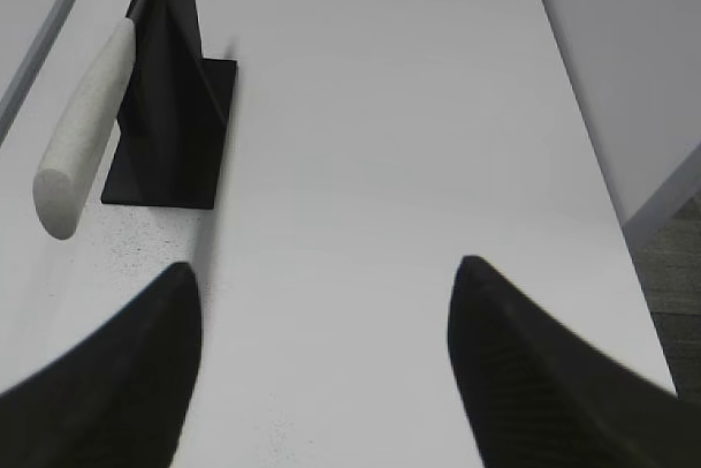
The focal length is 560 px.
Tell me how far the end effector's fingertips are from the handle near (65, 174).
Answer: 16.2 cm
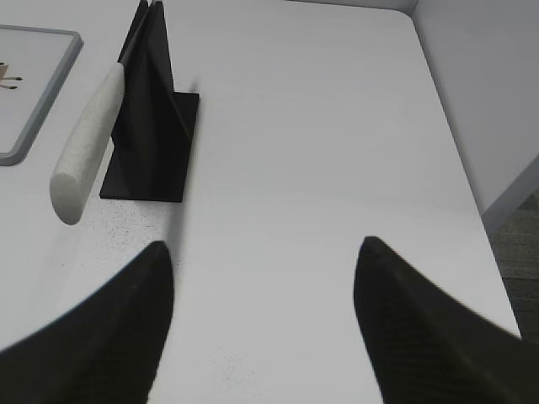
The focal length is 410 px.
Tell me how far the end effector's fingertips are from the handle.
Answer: 16.7 cm
